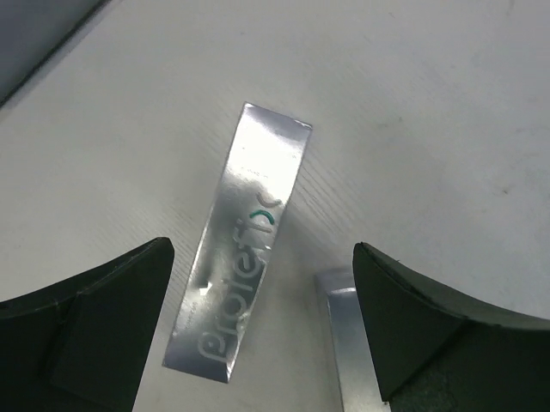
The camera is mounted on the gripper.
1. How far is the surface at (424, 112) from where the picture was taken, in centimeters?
Somewhere near 24 centimeters.
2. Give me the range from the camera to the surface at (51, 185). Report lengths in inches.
9 inches or so.
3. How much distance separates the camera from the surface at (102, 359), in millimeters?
Approximately 91 millimeters.
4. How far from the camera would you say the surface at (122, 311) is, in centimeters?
Close to 10 centimeters.
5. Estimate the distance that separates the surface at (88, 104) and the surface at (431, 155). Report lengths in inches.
Around 10 inches.
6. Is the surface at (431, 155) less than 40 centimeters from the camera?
yes
